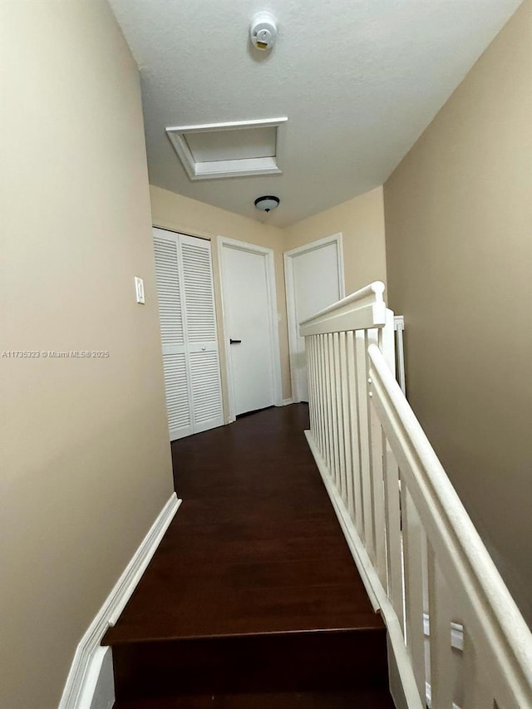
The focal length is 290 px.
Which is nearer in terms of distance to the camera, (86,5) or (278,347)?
(86,5)

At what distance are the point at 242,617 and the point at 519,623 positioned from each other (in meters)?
0.80

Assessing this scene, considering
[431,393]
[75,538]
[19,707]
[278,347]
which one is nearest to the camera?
[19,707]

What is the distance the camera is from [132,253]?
128 centimetres

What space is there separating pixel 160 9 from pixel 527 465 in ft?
8.53

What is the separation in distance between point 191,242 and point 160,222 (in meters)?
0.34

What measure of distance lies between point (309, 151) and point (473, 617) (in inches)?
102

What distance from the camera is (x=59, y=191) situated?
0.82 m

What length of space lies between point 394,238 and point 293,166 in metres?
1.09

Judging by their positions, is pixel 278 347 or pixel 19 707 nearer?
pixel 19 707

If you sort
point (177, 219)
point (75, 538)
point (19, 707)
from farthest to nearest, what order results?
point (177, 219) → point (75, 538) → point (19, 707)

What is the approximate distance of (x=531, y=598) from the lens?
1392mm

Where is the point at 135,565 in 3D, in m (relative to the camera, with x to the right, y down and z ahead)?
(-0.49, 0.79, 1.09)

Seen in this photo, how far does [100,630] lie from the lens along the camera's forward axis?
0.87 meters

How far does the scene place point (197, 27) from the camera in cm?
128

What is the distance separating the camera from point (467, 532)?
520 mm

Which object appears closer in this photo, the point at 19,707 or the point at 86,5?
the point at 19,707

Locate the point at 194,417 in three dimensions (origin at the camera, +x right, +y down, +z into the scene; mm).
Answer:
(-679, 603, 2777)

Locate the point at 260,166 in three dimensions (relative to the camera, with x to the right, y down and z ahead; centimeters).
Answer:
(-4, -150, 232)

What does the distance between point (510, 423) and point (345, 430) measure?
95 centimetres

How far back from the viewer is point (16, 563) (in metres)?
0.62

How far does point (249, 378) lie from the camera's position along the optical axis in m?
3.36

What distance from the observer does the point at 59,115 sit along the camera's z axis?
838 mm
